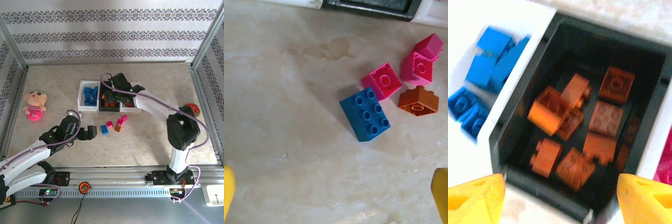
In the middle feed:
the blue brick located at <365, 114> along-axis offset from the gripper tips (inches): 4.0
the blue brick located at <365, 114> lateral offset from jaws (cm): 3.2 to the right
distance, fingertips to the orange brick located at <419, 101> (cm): 15.7
